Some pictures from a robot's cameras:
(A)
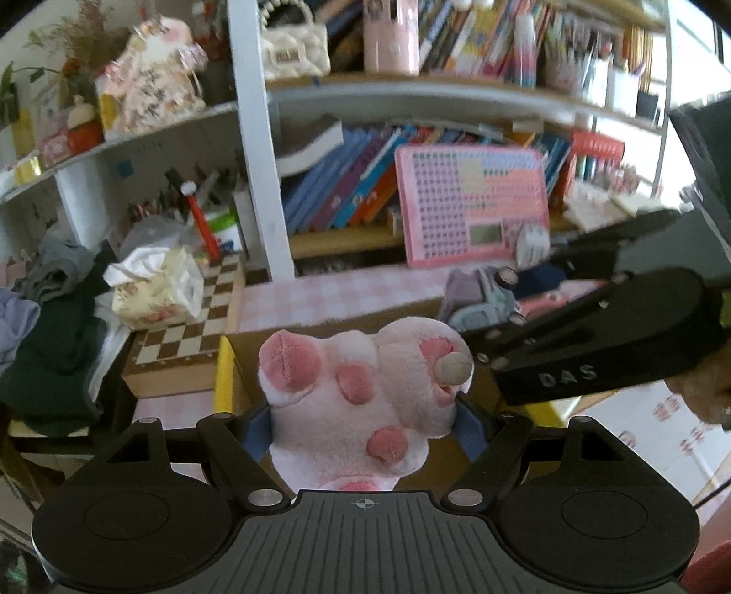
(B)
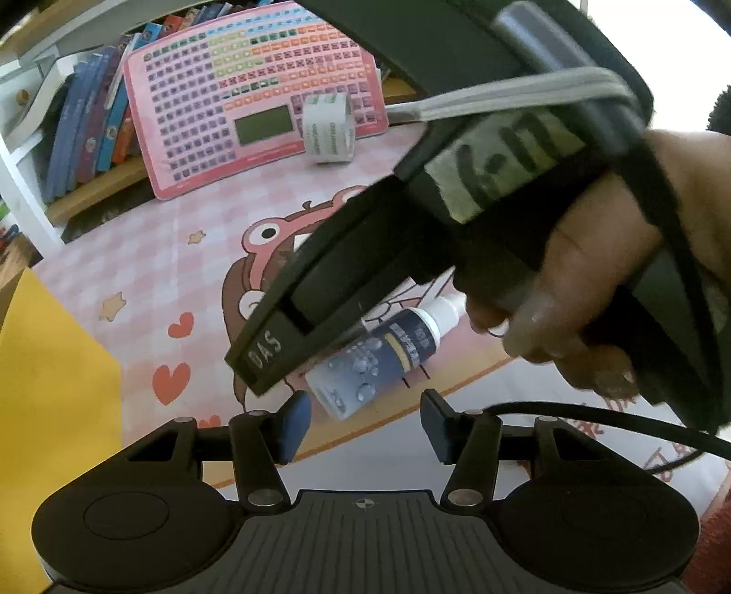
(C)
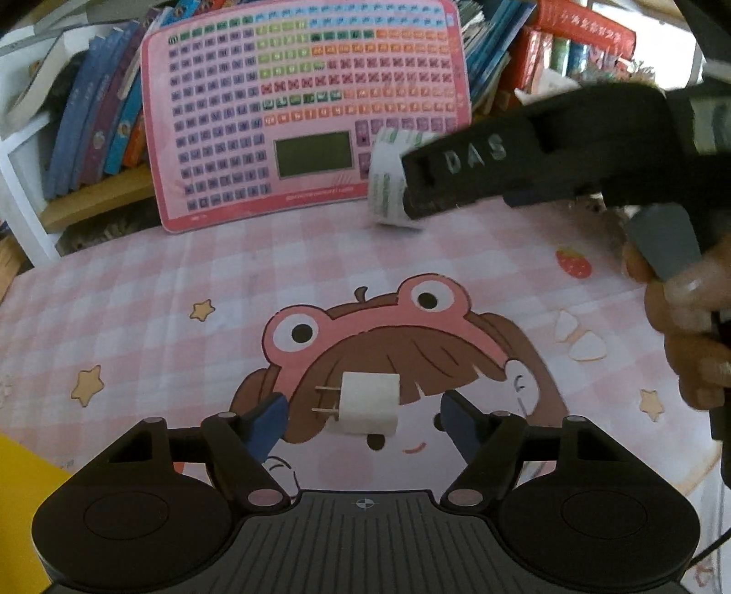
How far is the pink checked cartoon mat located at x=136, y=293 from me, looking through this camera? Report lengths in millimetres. 239mm
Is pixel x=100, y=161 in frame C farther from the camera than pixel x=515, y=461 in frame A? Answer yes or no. yes
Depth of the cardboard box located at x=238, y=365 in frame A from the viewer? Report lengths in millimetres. 304mm
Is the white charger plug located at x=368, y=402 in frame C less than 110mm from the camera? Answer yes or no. no
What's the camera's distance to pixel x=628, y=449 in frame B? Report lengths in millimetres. 156mm
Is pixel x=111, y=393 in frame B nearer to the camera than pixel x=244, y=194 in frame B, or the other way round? pixel x=111, y=393 in frame B
